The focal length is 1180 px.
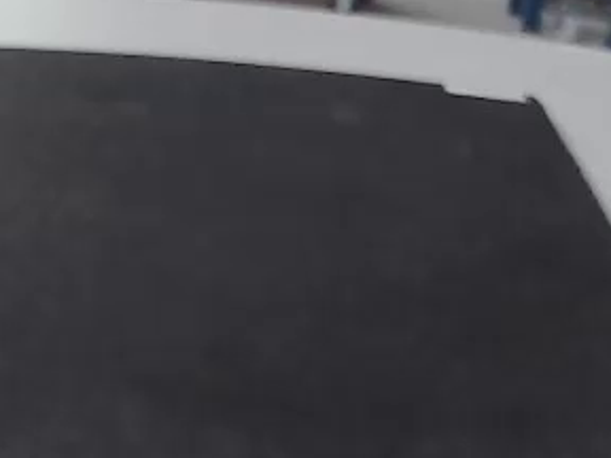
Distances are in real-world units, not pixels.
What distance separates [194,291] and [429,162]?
0.819 ft

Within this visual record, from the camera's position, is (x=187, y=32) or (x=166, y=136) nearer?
(x=166, y=136)

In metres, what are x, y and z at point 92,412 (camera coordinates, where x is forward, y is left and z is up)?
(0.458, 0.085, -0.072)

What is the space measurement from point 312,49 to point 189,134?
10.03 inches

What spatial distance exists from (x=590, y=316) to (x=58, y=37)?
0.542m

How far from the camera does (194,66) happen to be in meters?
0.892

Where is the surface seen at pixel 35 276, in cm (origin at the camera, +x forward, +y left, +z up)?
(55.5, 13.1, -2.2)

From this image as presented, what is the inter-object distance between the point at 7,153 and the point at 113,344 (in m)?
0.235

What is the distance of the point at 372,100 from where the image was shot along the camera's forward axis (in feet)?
2.821

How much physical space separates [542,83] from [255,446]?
0.607 m

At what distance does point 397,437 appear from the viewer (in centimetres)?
46.7

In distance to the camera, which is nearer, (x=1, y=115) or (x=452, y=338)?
(x=452, y=338)

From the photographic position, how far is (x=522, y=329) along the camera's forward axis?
0.563 m

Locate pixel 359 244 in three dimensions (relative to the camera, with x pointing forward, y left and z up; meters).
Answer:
(0.628, -0.029, -0.008)

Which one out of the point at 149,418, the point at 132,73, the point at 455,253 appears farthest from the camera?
the point at 132,73

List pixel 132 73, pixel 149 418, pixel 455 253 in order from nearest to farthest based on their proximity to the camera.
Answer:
pixel 149 418 < pixel 455 253 < pixel 132 73

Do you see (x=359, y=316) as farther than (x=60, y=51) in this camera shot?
No

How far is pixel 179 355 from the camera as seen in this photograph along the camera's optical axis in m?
0.505

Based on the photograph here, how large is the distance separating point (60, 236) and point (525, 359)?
0.802 feet

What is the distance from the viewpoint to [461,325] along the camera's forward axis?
1.833ft

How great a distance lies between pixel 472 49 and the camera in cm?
105.0

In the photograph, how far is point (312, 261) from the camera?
604 millimetres

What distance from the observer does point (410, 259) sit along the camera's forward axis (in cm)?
61.8
